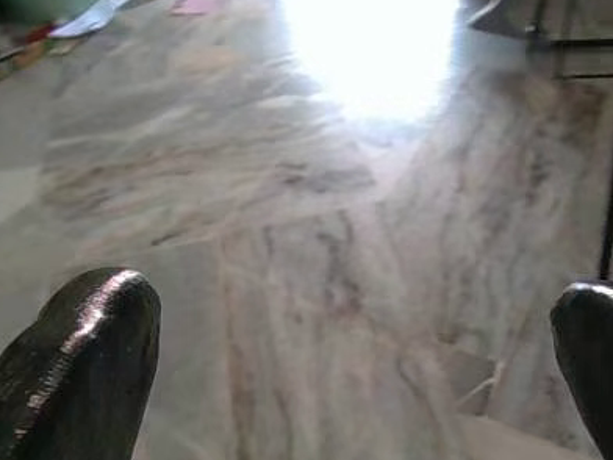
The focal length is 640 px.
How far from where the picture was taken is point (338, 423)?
0.844 metres

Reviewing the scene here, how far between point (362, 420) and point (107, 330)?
80.8cm

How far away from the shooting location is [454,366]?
886 mm

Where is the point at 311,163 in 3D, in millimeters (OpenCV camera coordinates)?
(12, -129, 1252)

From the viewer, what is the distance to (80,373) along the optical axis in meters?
0.070

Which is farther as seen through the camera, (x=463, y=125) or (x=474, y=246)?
(x=463, y=125)

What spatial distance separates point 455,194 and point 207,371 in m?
0.546

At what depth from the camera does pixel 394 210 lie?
1132mm

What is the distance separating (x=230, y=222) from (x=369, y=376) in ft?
1.350

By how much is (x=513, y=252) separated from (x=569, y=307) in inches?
38.57

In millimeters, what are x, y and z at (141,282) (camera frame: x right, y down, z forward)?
(-25, 8, 96)

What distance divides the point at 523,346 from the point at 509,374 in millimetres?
53

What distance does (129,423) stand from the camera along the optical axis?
87mm

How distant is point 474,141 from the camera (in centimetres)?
124.8

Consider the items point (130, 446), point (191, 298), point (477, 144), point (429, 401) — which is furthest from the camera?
point (477, 144)

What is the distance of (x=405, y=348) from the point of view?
0.916 metres

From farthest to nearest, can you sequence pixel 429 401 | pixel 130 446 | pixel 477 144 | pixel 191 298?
pixel 477 144 → pixel 191 298 → pixel 429 401 → pixel 130 446

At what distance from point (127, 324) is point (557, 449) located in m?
0.826

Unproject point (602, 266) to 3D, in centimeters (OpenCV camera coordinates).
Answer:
(40.6, 5.0, 84.6)

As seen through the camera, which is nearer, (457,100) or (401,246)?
(401,246)

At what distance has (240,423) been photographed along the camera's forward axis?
86.0 centimetres

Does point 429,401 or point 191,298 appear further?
point 191,298

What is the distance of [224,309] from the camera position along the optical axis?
3.300 feet
